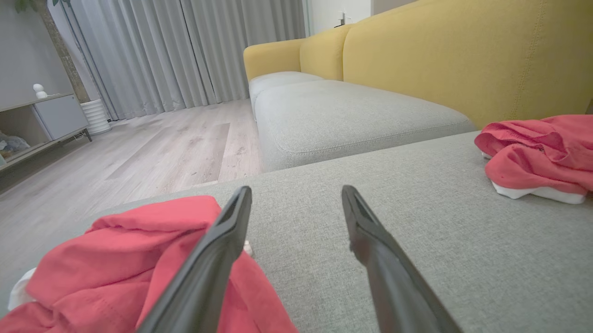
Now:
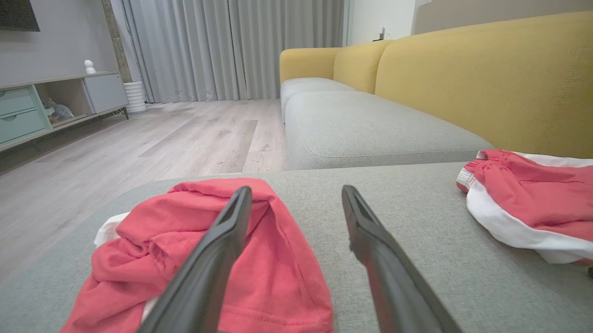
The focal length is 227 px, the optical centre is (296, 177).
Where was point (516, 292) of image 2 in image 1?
[530, 290]
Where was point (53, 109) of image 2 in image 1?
[4, 142]
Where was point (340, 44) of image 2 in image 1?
[303, 35]
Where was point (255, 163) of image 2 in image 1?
[231, 168]
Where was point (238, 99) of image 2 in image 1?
[207, 104]
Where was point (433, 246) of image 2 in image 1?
[425, 245]
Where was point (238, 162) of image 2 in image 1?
[213, 169]
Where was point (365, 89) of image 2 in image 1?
[334, 76]
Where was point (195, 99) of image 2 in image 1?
[162, 110]
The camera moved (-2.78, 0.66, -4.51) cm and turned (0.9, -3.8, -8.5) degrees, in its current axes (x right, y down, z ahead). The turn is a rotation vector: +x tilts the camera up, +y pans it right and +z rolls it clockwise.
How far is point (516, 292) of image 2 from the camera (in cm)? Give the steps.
Same point in image 1: (530, 290)
Lens distortion: too large to triangulate
Depth: about 17.6 cm
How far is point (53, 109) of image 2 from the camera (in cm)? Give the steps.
Same point in image 1: (4, 142)
Lens distortion: too large to triangulate
Depth: about 172.5 cm
